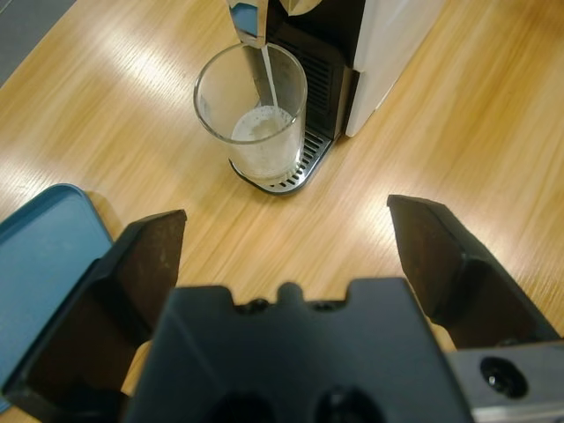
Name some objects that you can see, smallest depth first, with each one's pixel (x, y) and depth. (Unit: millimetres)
coffee machine: [352, 54]; 147 mm
clear drinking glass: [233, 99]; 214 mm
blue tray: [47, 245]; 272 mm

